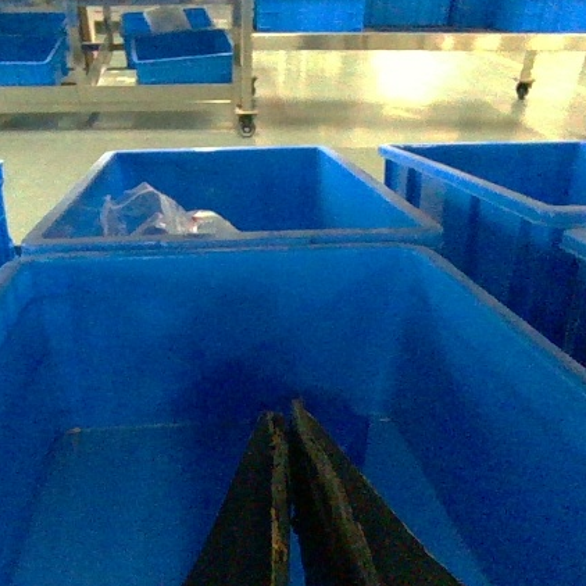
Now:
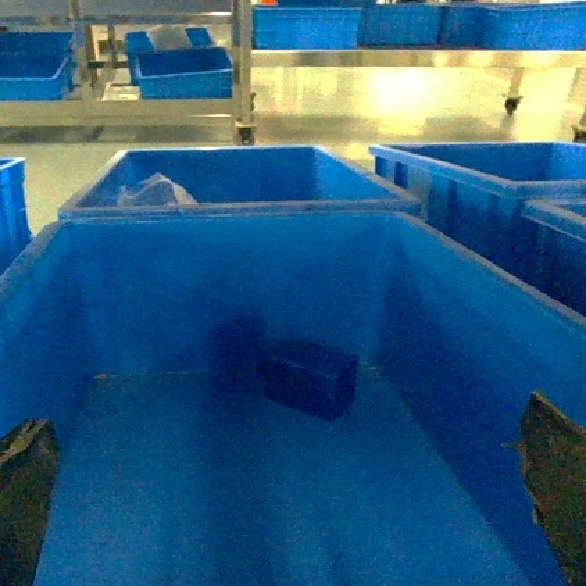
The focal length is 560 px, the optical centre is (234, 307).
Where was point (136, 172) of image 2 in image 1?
[123, 178]
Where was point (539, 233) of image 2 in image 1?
[580, 266]
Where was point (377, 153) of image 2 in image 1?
[387, 155]
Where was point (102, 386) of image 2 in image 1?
[74, 443]
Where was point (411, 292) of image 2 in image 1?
[433, 345]
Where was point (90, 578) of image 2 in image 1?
out of view
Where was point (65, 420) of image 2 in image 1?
[27, 497]
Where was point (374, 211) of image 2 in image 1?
[388, 245]
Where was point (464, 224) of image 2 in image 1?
[487, 246]
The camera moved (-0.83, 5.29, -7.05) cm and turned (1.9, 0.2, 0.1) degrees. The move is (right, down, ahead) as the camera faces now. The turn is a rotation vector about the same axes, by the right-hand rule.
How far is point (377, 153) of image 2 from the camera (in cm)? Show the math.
Same point in image 1: (387, 155)
Lens distortion: small
With the camera's turn undone = (387, 155) rotated by (-1.9, -0.2, -0.1) degrees = (383, 175)
Shift in y = 175 − 153 = 22 px
Pixels from centre = 175 − 307 = -132 px
Depth = (focal length × move down − pixels from centre × move ahead) ÷ shift = (560 × 5.29 − (-132) × (-7.05)) ÷ 22 = (2962.4 − 930.6) ÷ 22 = 2031.8 ÷ 22 = 92.4 cm
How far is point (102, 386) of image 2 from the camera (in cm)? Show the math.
Same point in image 1: (74, 443)
Lens distortion: small
With the camera's turn undone = (74, 443) rotated by (-1.9, -0.2, -0.1) degrees = (71, 463)
Shift in y = 463 − 386 = 77 px
Pixels from centre = 463 − 307 = 156 px
Depth = (focal length × move down − pixels from centre × move ahead) ÷ shift = (560 × 5.29 − 156 × (-7.05)) ÷ 77 = (2962.4 − (-1099.8)) ÷ 77 = 4062.2 ÷ 77 = 52.8 cm
